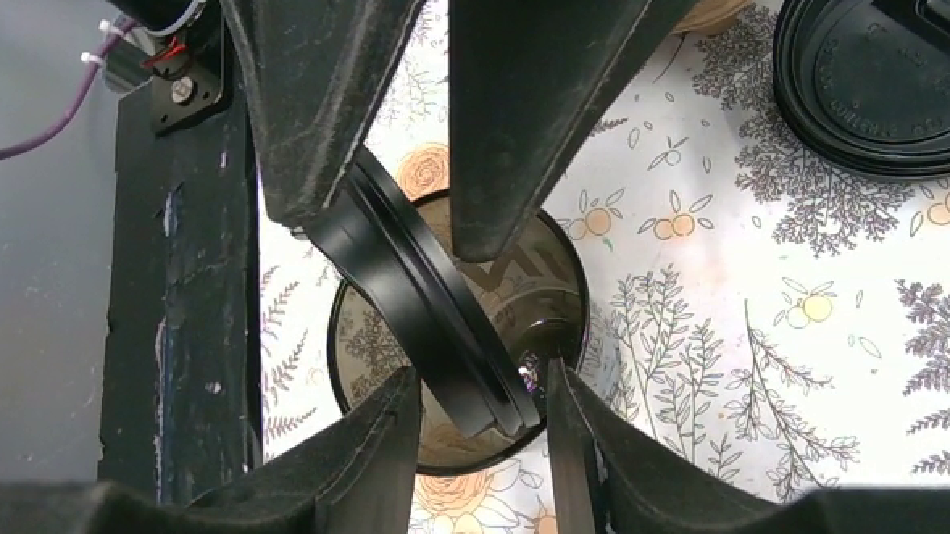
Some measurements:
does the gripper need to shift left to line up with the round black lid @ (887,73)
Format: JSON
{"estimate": false}
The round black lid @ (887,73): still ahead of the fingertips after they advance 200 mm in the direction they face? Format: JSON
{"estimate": false}
